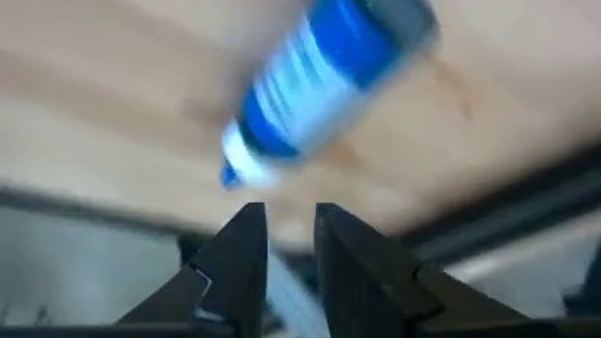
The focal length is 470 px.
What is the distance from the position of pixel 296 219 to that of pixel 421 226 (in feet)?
0.32

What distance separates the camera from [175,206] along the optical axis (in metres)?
0.27

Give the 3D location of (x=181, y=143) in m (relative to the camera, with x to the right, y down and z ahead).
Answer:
(-0.056, -0.012, 0.219)

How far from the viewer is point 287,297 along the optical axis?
344 millimetres

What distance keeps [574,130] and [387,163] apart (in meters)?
0.10

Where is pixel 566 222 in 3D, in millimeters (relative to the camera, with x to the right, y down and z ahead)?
(161, 32, 304)

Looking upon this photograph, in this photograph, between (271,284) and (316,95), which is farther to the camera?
(271,284)

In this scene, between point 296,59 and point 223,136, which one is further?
point 223,136

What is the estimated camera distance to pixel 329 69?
0.496ft

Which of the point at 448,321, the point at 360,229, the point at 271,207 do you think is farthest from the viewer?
the point at 271,207

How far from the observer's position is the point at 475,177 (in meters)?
0.29

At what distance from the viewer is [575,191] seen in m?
0.29

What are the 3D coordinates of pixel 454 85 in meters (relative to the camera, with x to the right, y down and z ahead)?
(0.067, -0.037, 0.213)

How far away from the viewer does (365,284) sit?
0.08 m

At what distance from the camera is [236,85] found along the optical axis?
0.626 feet

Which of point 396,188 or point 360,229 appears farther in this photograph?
point 396,188

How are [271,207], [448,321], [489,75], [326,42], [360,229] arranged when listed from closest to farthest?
[448,321], [360,229], [326,42], [489,75], [271,207]

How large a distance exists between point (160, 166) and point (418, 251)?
0.665 ft

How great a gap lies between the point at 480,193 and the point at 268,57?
193 millimetres

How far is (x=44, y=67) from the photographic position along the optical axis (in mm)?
166

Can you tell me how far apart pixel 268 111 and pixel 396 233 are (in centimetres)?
20.9

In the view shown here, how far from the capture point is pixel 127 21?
6.09 inches
